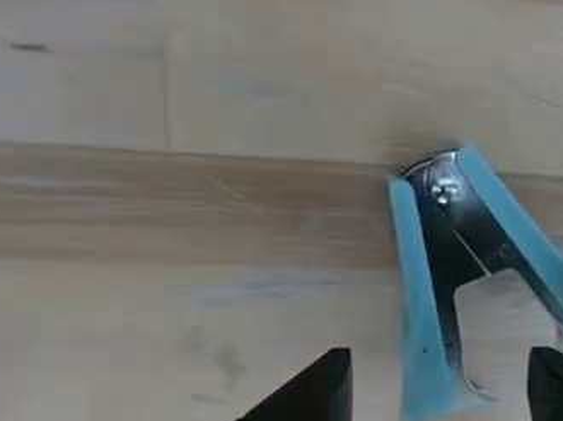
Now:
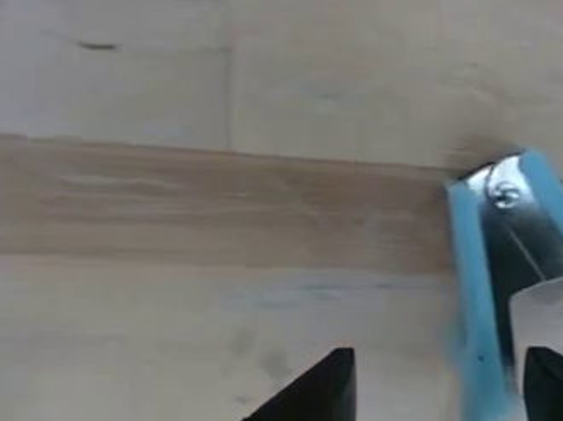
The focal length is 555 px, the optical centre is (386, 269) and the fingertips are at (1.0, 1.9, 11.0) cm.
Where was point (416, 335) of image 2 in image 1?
[367, 329]
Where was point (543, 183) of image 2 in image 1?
[481, 177]
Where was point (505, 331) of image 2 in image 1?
[450, 324]
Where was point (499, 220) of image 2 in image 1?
[439, 215]
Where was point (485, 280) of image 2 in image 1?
[427, 274]
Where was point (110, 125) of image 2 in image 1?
[45, 126]
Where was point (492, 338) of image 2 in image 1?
[435, 331]
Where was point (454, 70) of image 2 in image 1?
[389, 69]
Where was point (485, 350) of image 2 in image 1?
[428, 342]
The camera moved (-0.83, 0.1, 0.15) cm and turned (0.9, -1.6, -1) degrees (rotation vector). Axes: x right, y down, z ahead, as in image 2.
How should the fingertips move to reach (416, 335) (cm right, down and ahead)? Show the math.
Match in image 1: (367, 329)
Lens distortion: small
With the camera's turn undone = (367, 329) rotated by (-0.9, 1.6, 1) degrees = (381, 338)
Parallax in x = 381 - 416 = -35 px
Pixels from centre = 381 - 386 = -5 px
Depth = (focal length * move right - pixels from centre * move ahead) / parallax = (555 * (-0.83) - (-5) * 0.15) / (-35) = (-460.65 - (-0.75)) / (-35) = -459.9 / (-35) = 13.1 cm
Right of the camera = (x - centre x) * depth / focal length = (416 - 386) * 13.1 / 555 = 0.7 cm
Down from the camera = (y - centre y) * depth / focal length = (335 - 269) * 13.1 / 555 = 1.6 cm
Offset = (right, down, depth) - fingertips = (0.7, 1.6, 13.1) - (1.0, 1.9, 11.0) = (-0.3, -0.3, 2.1) cm
Between the fingers? no
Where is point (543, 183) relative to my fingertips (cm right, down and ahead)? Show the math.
Match in image 1: (481, 177)
Lens distortion: small
With the camera's turn undone = (481, 177) rotated by (-0.9, 1.6, 1) degrees = (498, 187)
Parallax in x = 498 - 543 = -45 px
Pixels from centre = 498 - 386 = 112 px
Depth = (focal length * move right - pixels from centre * move ahead) / parallax = (555 * (-0.83) - 112 * 0.15) / (-45) = (-460.65 - 16.8) / (-45) = -477.45 / (-45) = 10.6 cm
Right of the camera = (x - centre x) * depth / focal length = (543 - 386) * 10.6 / 555 = 3.0 cm
Down from the camera = (y - centre y) * depth / focal length = (183 - 269) * 10.6 / 555 = -1.6 cm
Offset = (right, down, depth) - fingertips = (3.0, -1.6, 10.6) - (1.0, 1.9, 11.0) = (2.0, -3.5, -0.4) cm
Between the fingers? no
